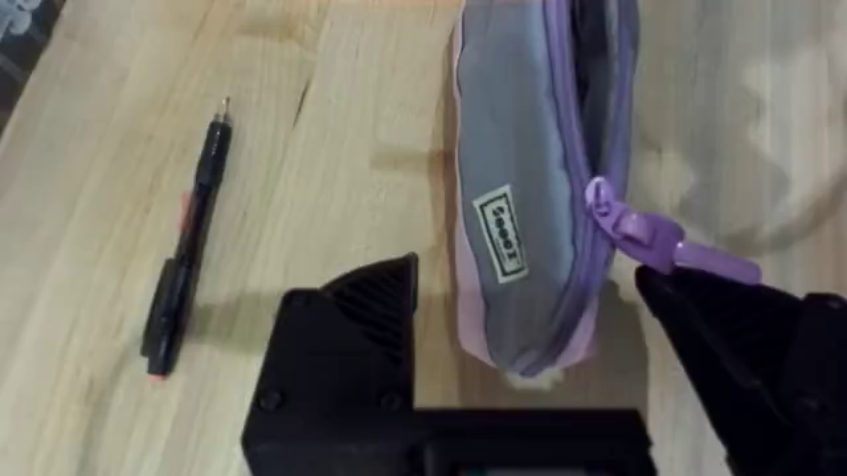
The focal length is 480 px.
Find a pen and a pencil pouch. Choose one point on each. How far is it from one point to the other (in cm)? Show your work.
Pen: pixel (180, 269), depth ~ 23.1 cm
Pencil pouch: pixel (545, 52), depth ~ 17.7 cm
Difference in the image plane ~ 18.1 cm
Depth difference = 23.1 - 17.7 = 5.4 cm
Straight-line distance = sqrt(difference in the image plane**2 + depth difference**2) = sqrt(18.1**2 + 5.4**2) = 18.9 cm
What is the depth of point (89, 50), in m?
0.259
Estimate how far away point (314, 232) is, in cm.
25.1
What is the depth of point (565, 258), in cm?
17.6
